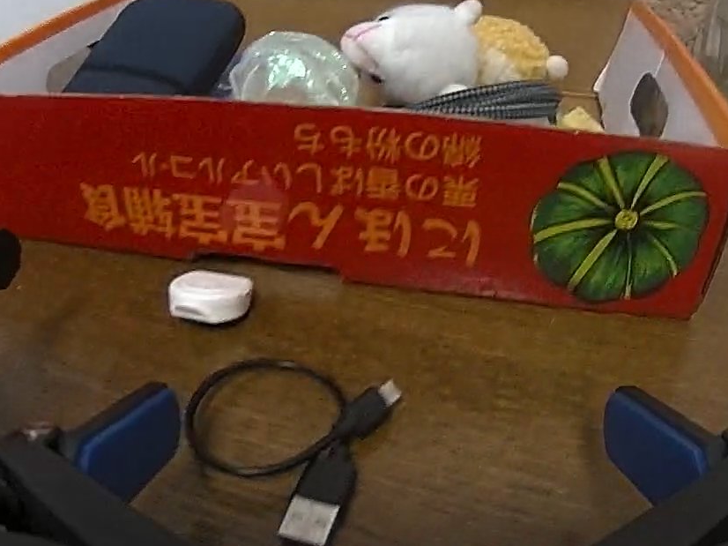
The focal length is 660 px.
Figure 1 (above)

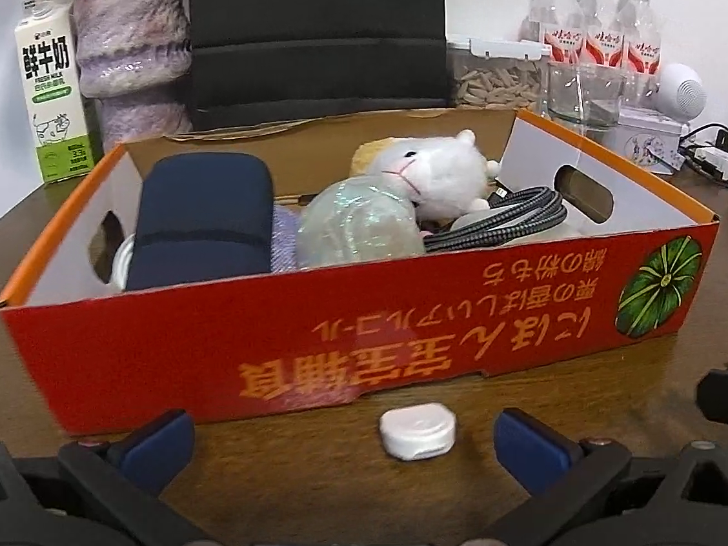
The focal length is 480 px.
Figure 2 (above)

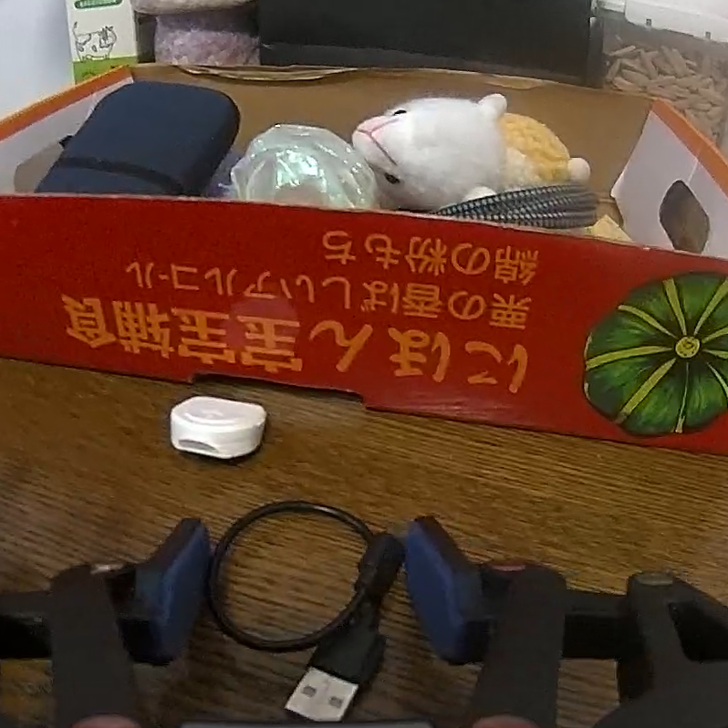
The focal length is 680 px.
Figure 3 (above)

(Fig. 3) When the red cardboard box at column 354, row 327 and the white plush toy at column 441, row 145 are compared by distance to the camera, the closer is the red cardboard box.
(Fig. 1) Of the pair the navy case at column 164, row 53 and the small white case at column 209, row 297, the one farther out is the navy case.
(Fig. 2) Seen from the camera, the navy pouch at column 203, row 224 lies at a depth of 221 millimetres.
